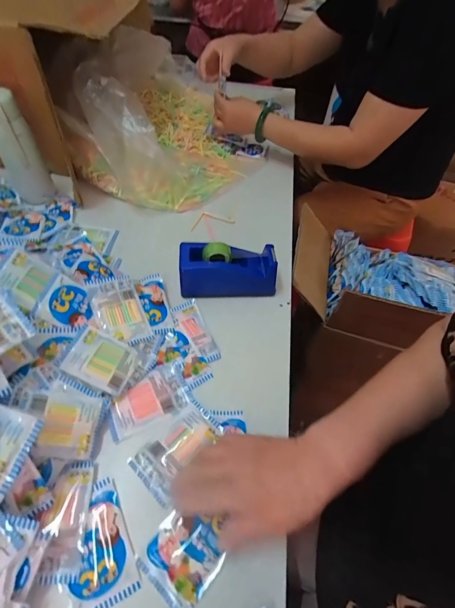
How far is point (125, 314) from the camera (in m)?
0.452
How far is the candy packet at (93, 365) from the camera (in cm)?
40.8
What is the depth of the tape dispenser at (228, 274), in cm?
51.2
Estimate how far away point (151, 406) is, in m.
0.411
